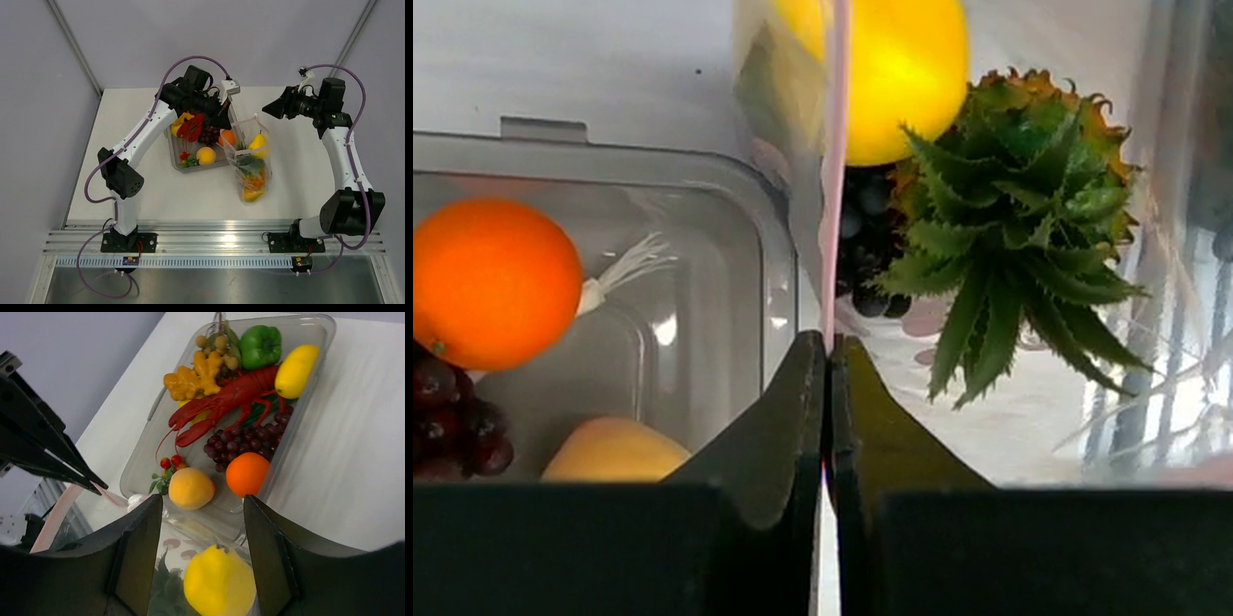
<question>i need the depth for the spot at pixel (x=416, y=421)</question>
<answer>Around 13.0 in.</answer>
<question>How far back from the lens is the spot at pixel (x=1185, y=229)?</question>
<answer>Around 19.1 in.</answer>
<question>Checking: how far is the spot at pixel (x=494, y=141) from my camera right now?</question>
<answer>Around 11.9 in.</answer>
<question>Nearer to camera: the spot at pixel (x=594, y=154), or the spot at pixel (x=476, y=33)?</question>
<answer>The spot at pixel (x=594, y=154).</answer>
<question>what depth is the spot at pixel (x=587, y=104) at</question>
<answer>Around 15.7 in.</answer>
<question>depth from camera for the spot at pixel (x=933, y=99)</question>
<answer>Around 10.0 in.</answer>
